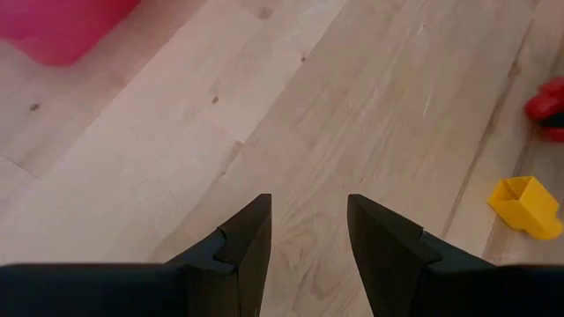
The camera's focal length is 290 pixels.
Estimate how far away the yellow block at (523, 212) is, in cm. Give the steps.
Actual size ≈ 4.4 cm
Opposite edges: (510, 226), (546, 190)
Size in pixels = √((546 - 510)² + (226 - 190)²) = 51 px
Depth = focal length × actual size / size in pixels = 290 × 4.4 / 51 = 25.0 cm
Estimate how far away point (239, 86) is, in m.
0.23
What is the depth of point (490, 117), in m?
0.29
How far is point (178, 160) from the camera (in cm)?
21.0
